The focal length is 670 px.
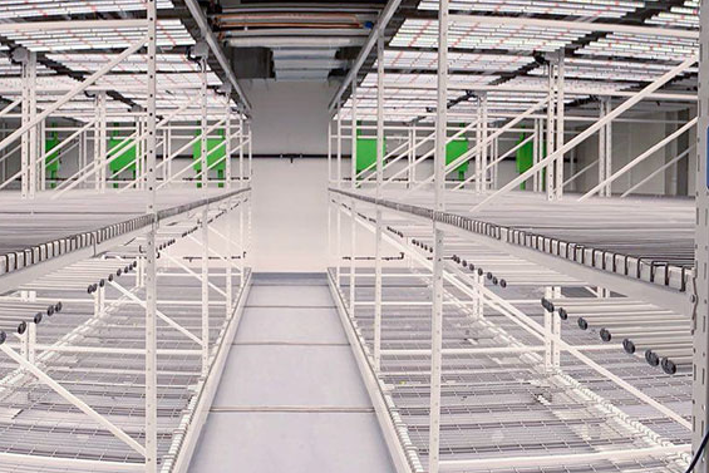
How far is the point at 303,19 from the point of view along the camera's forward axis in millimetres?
5820

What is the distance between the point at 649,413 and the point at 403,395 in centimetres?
163

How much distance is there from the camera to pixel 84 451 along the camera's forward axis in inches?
142

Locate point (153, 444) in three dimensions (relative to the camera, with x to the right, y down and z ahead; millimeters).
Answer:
(-850, 881, 2768)

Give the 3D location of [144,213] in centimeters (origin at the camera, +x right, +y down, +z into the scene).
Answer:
(-94, -10, 293)

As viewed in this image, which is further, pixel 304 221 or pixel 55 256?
pixel 304 221

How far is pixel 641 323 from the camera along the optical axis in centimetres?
152

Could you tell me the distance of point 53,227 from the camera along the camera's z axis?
7.29 ft

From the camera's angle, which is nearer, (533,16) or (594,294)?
(533,16)

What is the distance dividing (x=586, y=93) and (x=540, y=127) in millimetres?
1147

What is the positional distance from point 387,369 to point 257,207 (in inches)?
227

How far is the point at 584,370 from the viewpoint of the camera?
5321 mm

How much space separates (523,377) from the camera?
17.5 feet

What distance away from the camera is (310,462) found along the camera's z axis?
3.81m

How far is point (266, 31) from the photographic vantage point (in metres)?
5.94

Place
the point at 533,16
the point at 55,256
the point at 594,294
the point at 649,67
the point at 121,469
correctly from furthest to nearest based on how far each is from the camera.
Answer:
the point at 594,294 → the point at 649,67 → the point at 533,16 → the point at 121,469 → the point at 55,256

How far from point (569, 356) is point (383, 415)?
2.22 m

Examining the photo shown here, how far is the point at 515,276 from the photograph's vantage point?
3455 millimetres

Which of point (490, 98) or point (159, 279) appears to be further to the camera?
point (159, 279)

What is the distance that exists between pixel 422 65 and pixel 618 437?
9.79 feet

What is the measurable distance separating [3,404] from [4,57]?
2382 mm

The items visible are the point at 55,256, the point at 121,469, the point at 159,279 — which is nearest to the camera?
the point at 55,256

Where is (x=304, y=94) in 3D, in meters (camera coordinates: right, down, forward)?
(-0.80, -2.22, 10.46)
